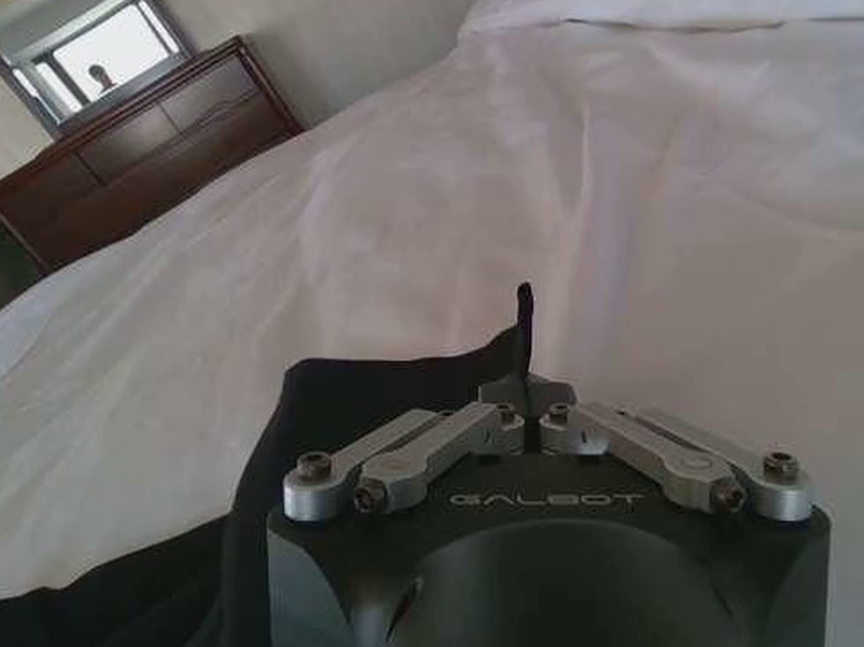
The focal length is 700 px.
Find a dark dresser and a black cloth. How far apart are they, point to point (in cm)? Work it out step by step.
Dark dresser: at (114, 175), depth: about 267.6 cm
Black cloth: at (185, 594), depth: about 28.2 cm
Offset in the image plane: about 137.4 cm
Depth offset = 267.6 - 28.2 = 239.4 cm
Straight-line distance = sqrt(offset in the image plane^2 + depth offset^2) = sqrt(137.4^2 + 239.4^2) = 276.0 cm
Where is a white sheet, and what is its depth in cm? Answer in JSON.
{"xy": [786, 237], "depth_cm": 29.3}
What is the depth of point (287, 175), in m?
0.978
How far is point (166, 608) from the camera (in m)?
0.279
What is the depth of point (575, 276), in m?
0.347
